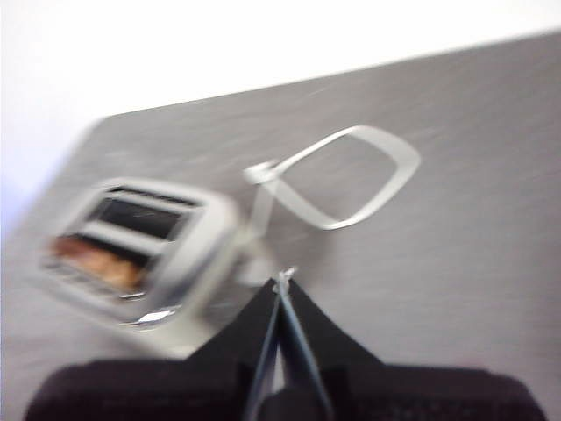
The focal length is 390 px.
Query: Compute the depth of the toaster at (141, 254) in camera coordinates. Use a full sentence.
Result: The image puts the toaster at (141, 254) at a depth of 39.7cm.
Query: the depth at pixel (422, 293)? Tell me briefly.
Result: The z-distance from the camera to pixel (422, 293) is 45.8cm.
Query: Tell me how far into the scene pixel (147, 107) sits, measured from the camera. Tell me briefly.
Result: The camera is separated from pixel (147, 107) by 98.3cm.
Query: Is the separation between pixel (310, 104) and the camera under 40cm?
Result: no
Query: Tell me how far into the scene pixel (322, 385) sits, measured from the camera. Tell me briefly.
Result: Looking through the camera, pixel (322, 385) is about 7.3cm away.
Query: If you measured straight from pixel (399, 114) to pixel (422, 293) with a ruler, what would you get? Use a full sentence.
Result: In the real scene, pixel (399, 114) and pixel (422, 293) are separated by 31.6cm, point to point.
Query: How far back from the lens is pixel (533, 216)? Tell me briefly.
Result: The range from the camera to pixel (533, 216) is 46.6cm.
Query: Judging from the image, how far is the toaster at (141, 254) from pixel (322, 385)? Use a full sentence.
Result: The distance separating the toaster at (141, 254) and pixel (322, 385) is roughly 35.9cm.
